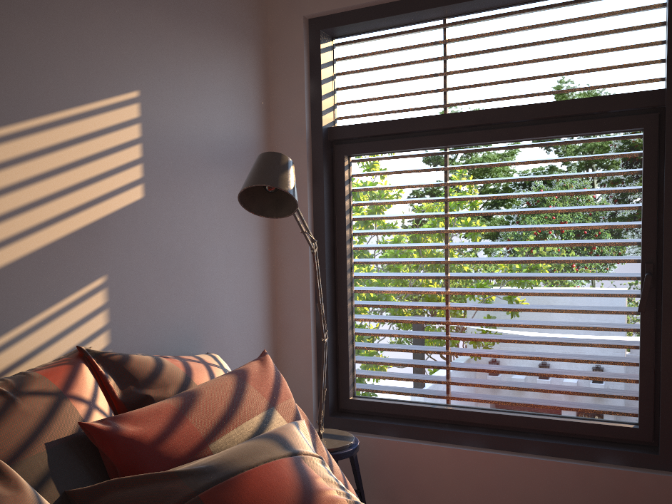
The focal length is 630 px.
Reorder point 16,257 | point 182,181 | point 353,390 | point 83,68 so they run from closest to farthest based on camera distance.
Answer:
point 16,257, point 83,68, point 182,181, point 353,390

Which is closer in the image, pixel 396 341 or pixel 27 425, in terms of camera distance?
pixel 27 425

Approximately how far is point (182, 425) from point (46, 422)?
324 mm

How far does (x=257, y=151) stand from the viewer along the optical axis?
2.94 meters

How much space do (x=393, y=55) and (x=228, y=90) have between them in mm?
781

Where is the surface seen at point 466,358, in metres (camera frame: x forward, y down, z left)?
(2.84, 0.48, -0.59)

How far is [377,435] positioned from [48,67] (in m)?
2.01

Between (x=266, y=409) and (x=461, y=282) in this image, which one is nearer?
(x=266, y=409)

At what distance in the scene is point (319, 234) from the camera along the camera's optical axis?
3012mm

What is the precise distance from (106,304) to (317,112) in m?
1.40

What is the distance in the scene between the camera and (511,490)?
259 centimetres

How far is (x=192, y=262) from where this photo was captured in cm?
250

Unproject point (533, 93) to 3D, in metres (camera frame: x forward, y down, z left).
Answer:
(2.69, -0.66, -0.83)

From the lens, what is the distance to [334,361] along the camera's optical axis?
3.08 m

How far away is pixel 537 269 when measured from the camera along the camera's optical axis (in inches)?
106

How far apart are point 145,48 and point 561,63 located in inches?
64.6

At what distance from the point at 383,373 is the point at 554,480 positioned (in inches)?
35.2

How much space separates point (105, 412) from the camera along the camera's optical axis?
167 centimetres

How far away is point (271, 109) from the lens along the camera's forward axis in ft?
10.0

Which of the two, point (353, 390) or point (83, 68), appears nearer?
point (83, 68)

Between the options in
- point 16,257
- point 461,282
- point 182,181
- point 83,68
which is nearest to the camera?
point 16,257

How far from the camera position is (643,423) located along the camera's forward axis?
8.15 ft

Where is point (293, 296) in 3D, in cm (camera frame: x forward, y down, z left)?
(302, 22, 20)
